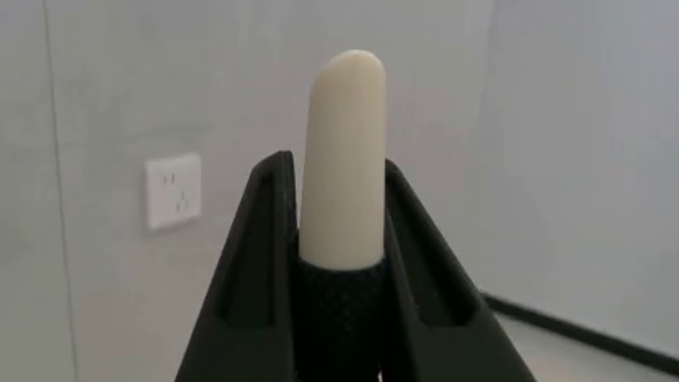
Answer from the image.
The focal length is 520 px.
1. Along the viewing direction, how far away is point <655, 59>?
112.1cm
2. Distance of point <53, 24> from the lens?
44.4cm
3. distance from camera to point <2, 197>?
44.2cm
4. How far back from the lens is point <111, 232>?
55.2cm
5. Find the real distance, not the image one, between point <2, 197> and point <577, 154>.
116.0cm
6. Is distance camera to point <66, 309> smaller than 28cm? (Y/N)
N
